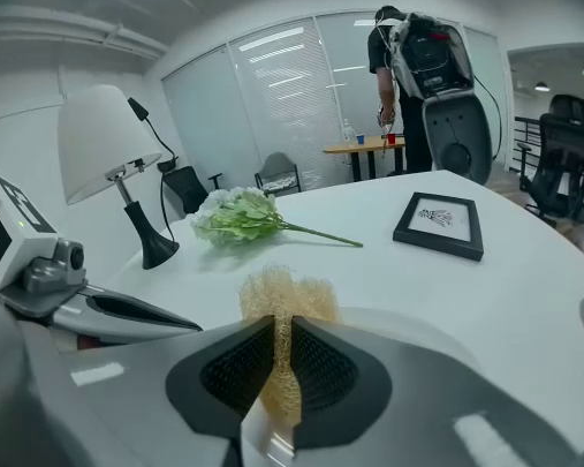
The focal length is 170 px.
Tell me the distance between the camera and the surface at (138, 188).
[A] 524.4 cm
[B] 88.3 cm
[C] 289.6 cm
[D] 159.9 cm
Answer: [D] 159.9 cm
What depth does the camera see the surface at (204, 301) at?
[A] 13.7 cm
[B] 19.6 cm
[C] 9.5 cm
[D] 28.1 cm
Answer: [B] 19.6 cm
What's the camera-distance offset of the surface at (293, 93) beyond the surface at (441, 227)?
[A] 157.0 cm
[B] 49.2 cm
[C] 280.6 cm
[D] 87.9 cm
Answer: [A] 157.0 cm
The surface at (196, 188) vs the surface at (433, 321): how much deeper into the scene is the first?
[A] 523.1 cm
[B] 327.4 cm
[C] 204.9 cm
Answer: [C] 204.9 cm
